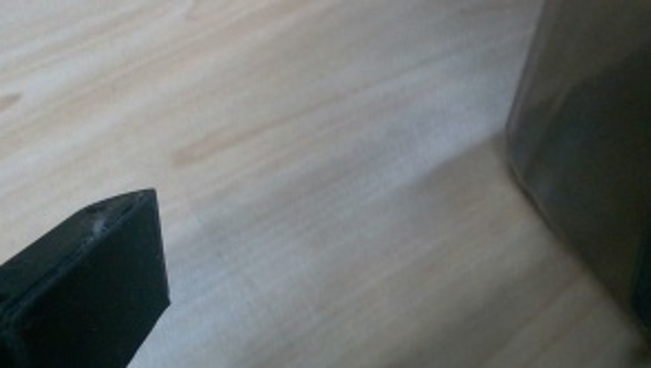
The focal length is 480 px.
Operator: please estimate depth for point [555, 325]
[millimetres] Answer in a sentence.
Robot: Looking through the camera, point [555, 325] is about 126 mm away.
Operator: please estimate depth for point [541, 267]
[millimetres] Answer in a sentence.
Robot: Looking through the camera, point [541, 267] is about 134 mm away.
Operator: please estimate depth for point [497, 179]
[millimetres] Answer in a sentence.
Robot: Looking through the camera, point [497, 179] is about 148 mm away.
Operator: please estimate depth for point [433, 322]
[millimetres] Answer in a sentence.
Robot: Looking through the camera, point [433, 322] is about 129 mm away.
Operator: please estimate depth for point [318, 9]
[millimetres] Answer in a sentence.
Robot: Looking through the camera, point [318, 9] is about 185 mm away.
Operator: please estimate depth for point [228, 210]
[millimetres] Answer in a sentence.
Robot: Looking through the camera, point [228, 210] is about 147 mm away.
